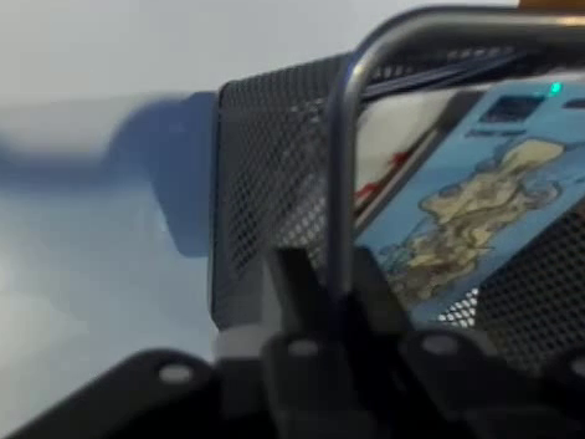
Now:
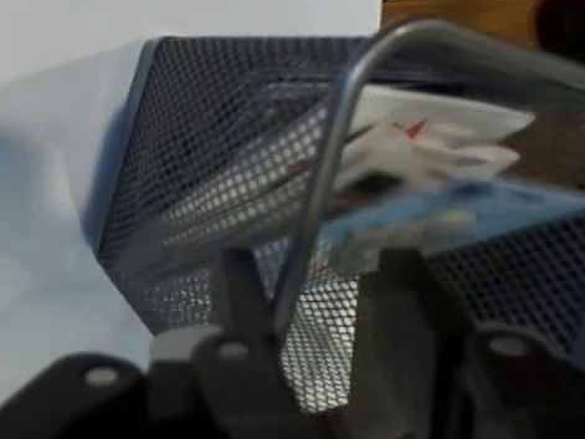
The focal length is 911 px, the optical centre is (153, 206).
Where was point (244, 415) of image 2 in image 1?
on the gripper
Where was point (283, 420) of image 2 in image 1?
on the gripper
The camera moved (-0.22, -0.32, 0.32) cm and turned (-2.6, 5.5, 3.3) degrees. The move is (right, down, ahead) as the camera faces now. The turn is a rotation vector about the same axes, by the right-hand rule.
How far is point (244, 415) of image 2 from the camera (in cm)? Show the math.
Same point in image 1: it moves with the camera, so can't triangulate
Estimated depth ≈ 10.6 cm
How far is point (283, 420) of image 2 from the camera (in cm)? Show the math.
Same point in image 1: it moves with the camera, so can't triangulate
Estimated depth ≈ 10.3 cm
